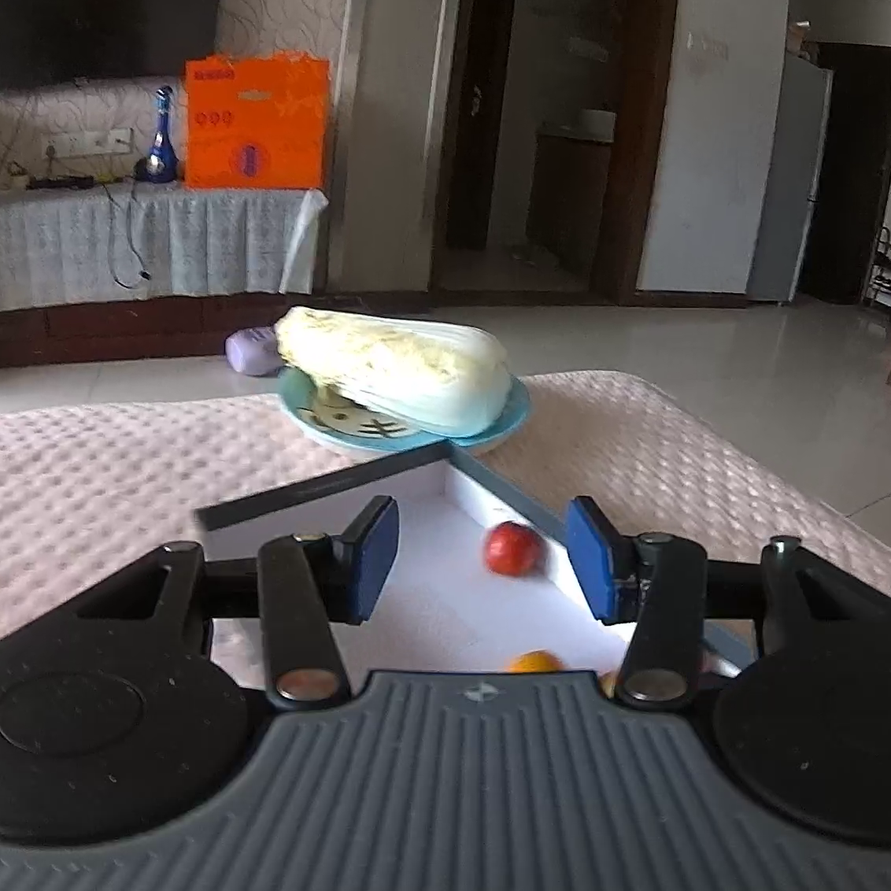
Q1. 6.3 centimetres wide hole, the small red fruit pass or not
Return a boolean.
A1. true

Q2. Tell me which of the light blue plate and the small red fruit is more distant from the lens.
A2. the light blue plate

